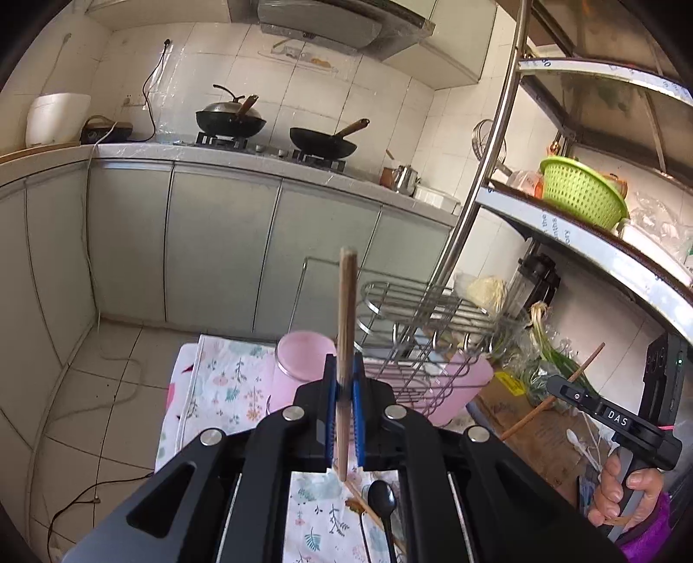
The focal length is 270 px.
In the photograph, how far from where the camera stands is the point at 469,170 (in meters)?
1.044

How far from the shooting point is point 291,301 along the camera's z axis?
110.0cm

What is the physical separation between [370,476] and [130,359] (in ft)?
3.331

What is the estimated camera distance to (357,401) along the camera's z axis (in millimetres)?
89

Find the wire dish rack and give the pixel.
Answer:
[429, 321]

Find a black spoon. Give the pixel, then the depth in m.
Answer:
[381,498], 0.258 m

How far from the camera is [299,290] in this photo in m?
1.047

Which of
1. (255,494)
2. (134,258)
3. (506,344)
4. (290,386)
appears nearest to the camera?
(255,494)

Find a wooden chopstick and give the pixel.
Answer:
(347, 312)

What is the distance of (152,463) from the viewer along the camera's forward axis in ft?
1.678

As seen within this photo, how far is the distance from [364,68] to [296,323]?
4.734 feet

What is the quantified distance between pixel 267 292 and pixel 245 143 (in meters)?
0.706

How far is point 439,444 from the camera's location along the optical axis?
63mm

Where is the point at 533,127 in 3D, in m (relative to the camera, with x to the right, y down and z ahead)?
(0.730, -0.645, 0.677)

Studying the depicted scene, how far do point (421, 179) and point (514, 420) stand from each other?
132.4cm

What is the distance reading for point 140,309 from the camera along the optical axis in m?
0.893

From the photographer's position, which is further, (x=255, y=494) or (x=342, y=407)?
(x=342, y=407)

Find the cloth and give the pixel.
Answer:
[225,390]

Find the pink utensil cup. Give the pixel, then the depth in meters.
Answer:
[303, 360], 0.244 meters

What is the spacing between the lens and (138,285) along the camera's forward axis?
0.840m

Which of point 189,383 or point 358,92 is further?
point 358,92

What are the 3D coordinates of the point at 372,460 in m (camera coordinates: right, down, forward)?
(0.008, 0.048, 0.067)

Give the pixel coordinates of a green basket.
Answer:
[581, 191]
